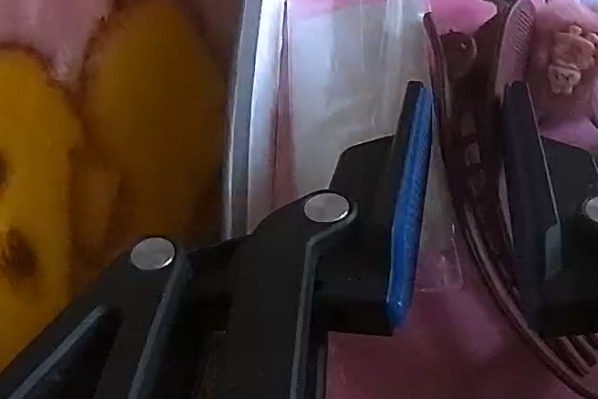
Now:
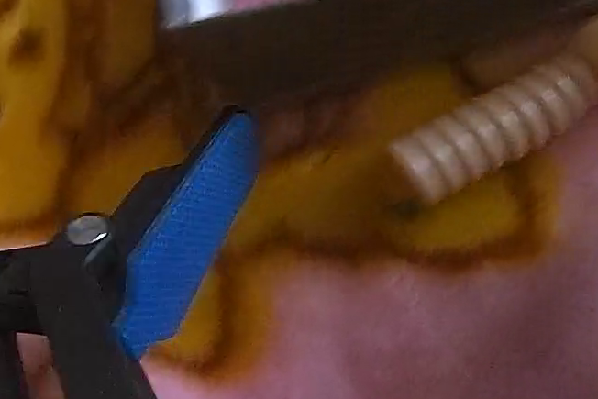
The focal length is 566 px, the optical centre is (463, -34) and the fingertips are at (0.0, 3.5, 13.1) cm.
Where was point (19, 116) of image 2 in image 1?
[9, 348]
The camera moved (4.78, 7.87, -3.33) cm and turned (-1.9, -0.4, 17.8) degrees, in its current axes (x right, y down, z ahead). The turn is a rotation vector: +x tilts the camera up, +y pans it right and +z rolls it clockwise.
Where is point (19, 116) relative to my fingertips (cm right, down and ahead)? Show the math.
In image 1: (9, 348)
Lens distortion: too large to triangulate
Depth ≈ 11.8 cm
Right of the camera ≈ -12.4 cm
Down from the camera ≈ 4.2 cm
From the fingertips = (right, down, depth) − fingertips = (-12.4, 4.2, 11.8) − (0.0, 3.5, 13.1) = (-12.4, 0.7, -1.3) cm
If I closed now, would that point be between the fingertips? no
